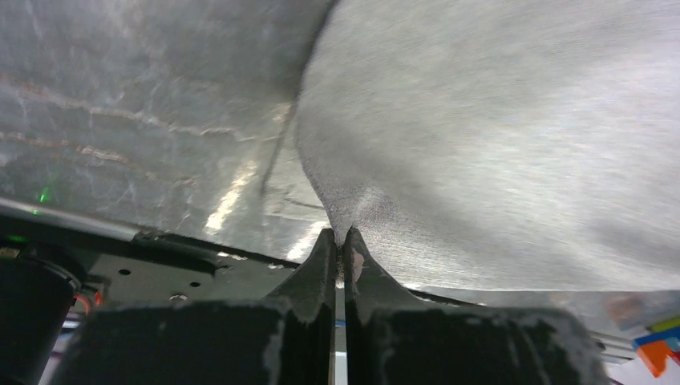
| estimated depth of the cloth at [497, 136] (centimetres) | 17.1 |
| which farther the point at [87, 287] vs the point at [42, 58] | point at [87, 287] |
| the point at [479, 87] depth (centimetres) | 15.2 |
| depth reading for the point at [133, 183] (centimetres) | 16.9 |
| the point at [479, 87] to the cloth at [497, 136] dist (centimetres) | 3.2 |
| 3D distance between the point at [87, 287] and the point at [133, 183] (centimetres) | 8.1 |
